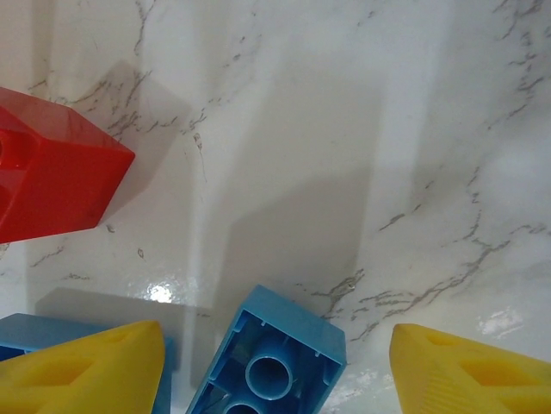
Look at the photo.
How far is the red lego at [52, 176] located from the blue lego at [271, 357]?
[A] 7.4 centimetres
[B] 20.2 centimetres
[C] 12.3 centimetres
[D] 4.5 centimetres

A

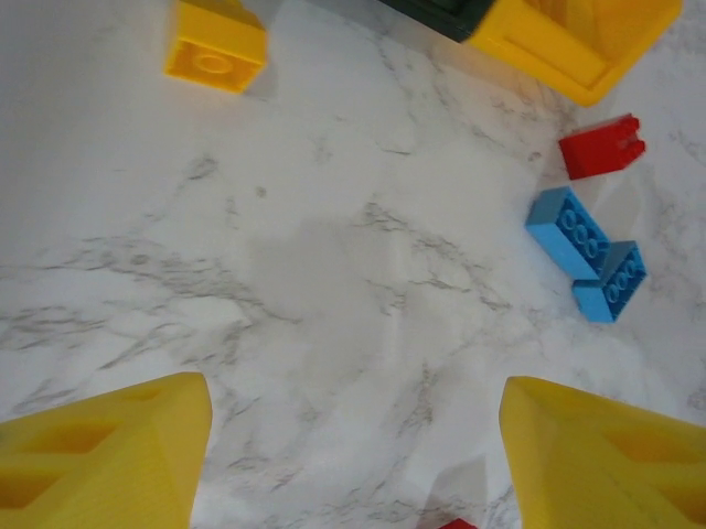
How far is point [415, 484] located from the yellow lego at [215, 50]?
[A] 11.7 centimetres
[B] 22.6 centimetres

B

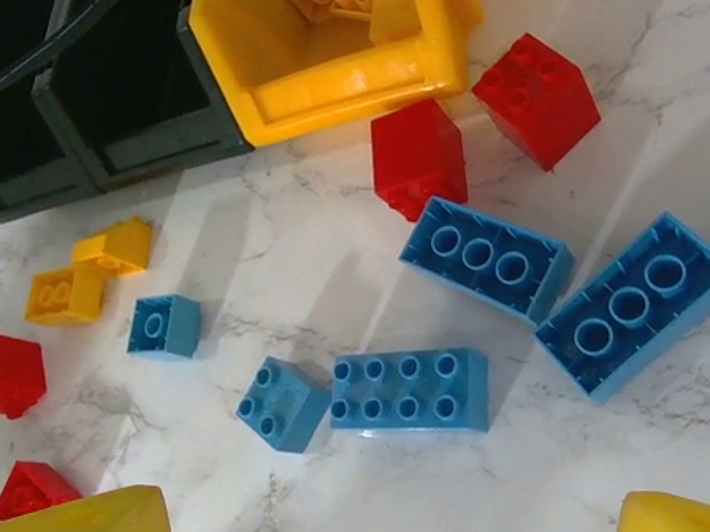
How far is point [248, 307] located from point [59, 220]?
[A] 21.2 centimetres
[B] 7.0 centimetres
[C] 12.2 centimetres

A

